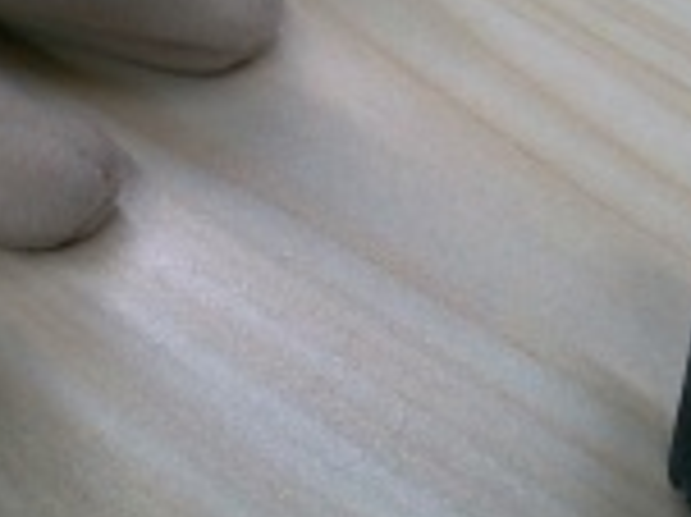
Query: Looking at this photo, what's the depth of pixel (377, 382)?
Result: 4.5 inches
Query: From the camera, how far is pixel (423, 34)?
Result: 5.4 inches
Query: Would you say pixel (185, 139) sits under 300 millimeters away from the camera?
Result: yes
